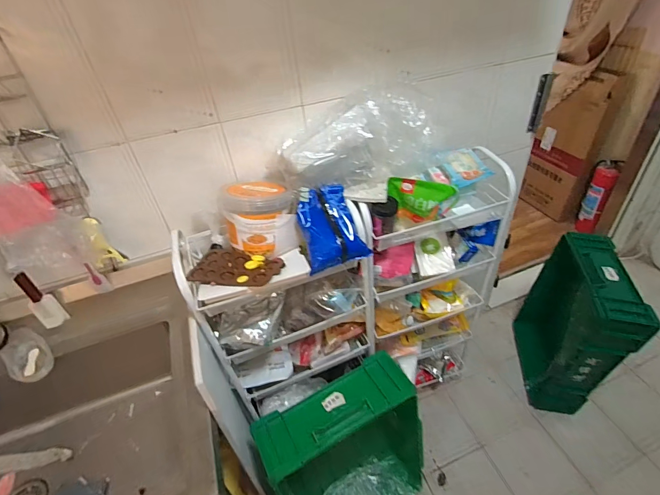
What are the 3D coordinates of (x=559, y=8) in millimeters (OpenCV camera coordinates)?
(616, -640, 942)

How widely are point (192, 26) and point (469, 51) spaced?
73.7 centimetres

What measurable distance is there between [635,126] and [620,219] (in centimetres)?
48.7

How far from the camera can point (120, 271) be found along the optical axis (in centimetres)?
94.9

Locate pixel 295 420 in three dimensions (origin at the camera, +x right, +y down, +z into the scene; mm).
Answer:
(-84, 432, 922)

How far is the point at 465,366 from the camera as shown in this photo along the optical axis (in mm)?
1483

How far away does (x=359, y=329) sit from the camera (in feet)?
3.665

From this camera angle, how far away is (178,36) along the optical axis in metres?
0.727

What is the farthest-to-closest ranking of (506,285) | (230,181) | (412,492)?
(506,285), (412,492), (230,181)

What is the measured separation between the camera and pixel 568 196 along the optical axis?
202.9 centimetres

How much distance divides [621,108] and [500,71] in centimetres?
110.7

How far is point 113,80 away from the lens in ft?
2.403

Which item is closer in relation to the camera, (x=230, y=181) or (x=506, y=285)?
(x=230, y=181)

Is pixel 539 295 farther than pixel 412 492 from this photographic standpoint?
Yes

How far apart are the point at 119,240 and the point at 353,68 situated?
71.1cm

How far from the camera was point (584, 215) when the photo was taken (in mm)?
2009

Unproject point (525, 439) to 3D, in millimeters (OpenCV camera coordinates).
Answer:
(705, 691, 1304)

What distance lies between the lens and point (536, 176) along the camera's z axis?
2185mm

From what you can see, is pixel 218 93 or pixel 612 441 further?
pixel 612 441

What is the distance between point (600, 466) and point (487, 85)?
53.21 inches

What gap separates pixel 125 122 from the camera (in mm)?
778

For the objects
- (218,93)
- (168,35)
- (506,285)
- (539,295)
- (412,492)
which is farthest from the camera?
(506,285)

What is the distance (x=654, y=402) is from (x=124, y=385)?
199.1 cm
